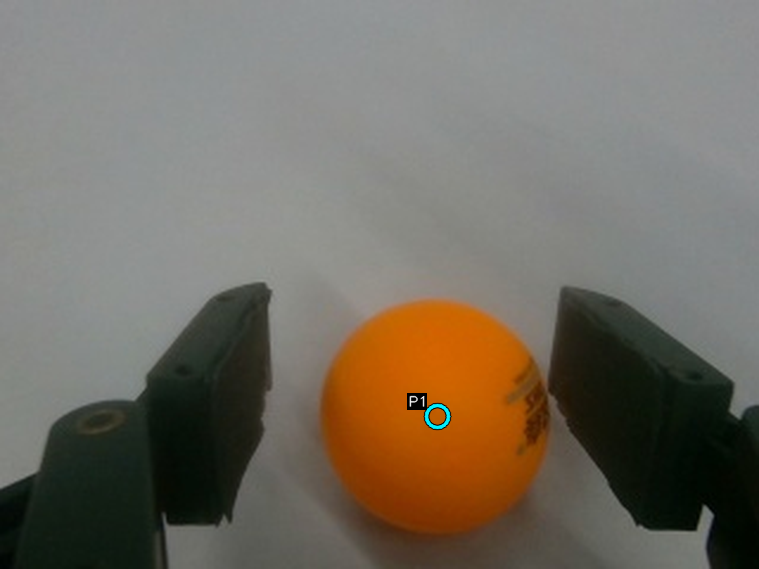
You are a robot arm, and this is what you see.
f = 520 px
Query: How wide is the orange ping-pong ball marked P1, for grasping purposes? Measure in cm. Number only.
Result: 3.8
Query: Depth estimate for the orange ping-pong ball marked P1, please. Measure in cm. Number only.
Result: 8.2
